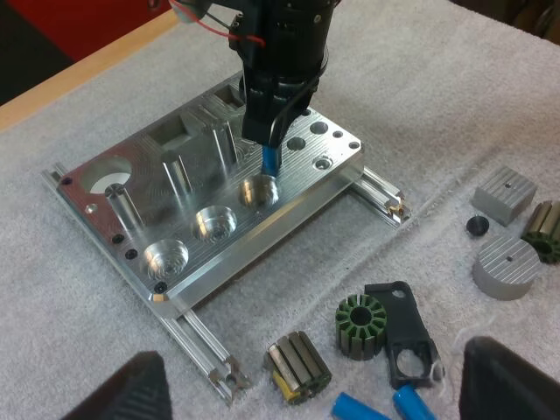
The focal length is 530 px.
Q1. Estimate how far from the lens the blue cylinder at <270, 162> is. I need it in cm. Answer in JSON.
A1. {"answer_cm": 49.5}

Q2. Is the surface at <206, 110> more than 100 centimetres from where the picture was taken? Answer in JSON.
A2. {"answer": false}

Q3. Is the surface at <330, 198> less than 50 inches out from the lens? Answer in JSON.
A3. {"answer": true}

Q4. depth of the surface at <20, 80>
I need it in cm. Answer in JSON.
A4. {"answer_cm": 100.8}

